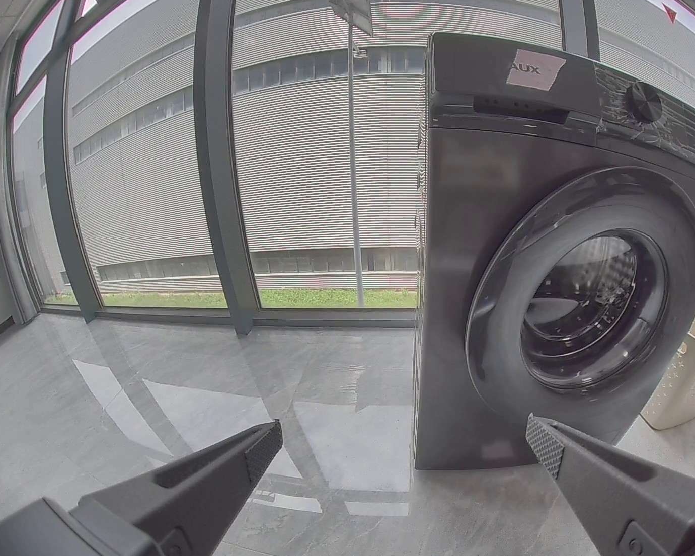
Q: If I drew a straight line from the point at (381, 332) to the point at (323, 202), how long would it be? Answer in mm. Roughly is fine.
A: About 615 millimetres
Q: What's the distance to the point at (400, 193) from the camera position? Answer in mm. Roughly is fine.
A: About 1022 millimetres
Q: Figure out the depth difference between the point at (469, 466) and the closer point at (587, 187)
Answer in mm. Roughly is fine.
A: About 251 millimetres
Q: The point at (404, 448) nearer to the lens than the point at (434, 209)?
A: No
